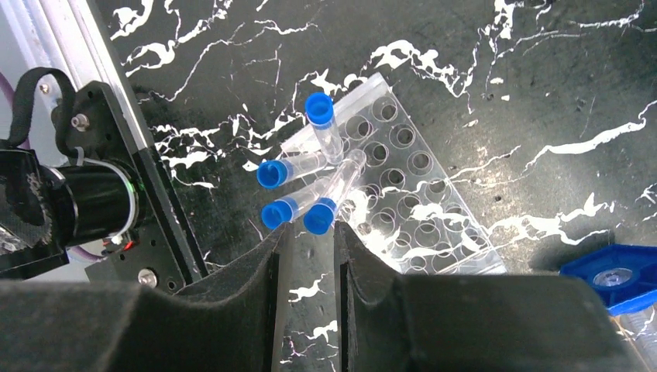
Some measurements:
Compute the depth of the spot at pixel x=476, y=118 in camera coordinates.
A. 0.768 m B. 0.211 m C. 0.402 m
B
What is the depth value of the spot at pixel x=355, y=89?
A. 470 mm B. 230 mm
B
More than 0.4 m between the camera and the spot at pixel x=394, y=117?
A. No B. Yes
A
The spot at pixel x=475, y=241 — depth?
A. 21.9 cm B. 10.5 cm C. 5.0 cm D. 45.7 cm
A
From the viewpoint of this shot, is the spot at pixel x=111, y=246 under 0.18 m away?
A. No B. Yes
A
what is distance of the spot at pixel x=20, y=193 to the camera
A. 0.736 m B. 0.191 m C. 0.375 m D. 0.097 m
B
